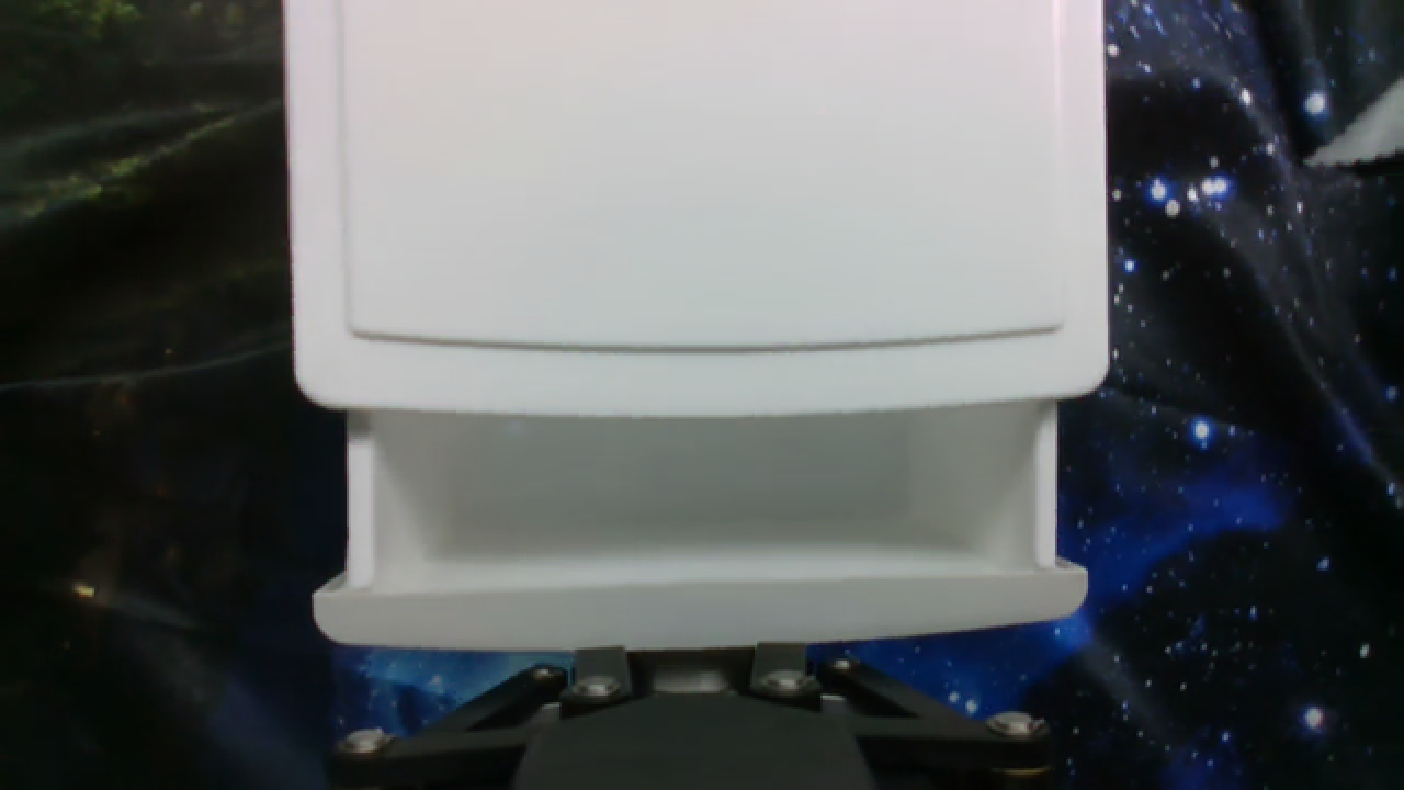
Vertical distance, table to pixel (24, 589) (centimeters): 0.0
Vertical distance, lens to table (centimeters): 39.8
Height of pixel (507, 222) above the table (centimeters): 22.3
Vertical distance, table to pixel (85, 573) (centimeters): 0.0
